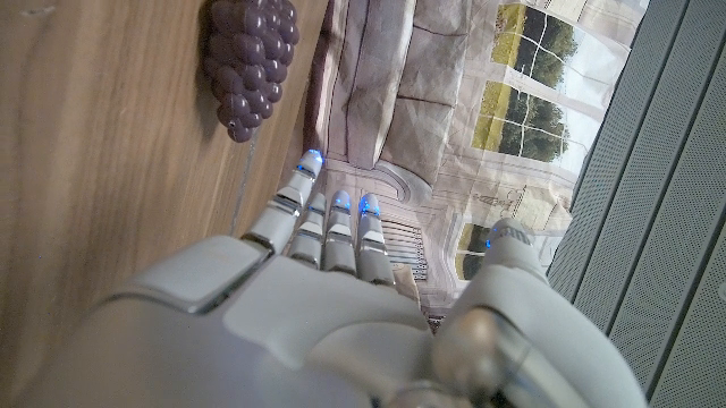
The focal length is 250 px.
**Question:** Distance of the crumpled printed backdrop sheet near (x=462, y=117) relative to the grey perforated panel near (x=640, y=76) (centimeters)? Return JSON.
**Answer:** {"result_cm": 131.0}

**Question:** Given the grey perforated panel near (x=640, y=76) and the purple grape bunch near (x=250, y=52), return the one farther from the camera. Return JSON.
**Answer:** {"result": "grey perforated panel"}

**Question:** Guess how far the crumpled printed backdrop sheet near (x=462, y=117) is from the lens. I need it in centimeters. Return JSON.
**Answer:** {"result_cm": 63.0}

